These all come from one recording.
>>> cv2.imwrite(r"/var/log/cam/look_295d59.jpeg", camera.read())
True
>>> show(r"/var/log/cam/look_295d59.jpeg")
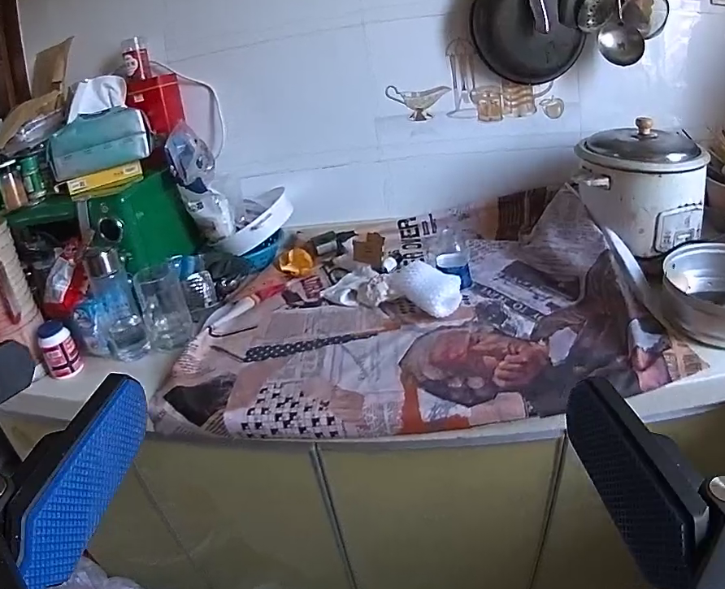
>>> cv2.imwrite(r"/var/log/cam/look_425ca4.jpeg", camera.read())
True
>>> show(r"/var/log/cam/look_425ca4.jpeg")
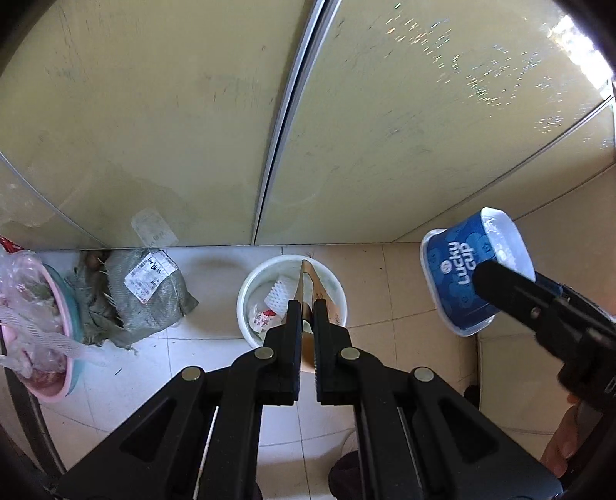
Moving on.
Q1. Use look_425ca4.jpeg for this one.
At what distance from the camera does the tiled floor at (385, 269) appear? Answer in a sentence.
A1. It's 22.5 inches away.

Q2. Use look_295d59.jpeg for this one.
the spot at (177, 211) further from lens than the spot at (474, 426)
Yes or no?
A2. yes

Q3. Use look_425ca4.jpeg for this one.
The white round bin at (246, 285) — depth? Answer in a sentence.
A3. It's about 13.5 inches away.

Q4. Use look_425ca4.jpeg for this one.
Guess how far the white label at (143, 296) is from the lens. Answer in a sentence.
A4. The camera is 14.1 inches from the white label at (143, 296).

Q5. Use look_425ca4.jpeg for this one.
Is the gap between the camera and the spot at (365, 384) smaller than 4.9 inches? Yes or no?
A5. yes

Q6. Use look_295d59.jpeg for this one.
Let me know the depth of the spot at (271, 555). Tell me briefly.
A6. 30.9 inches, roughly.

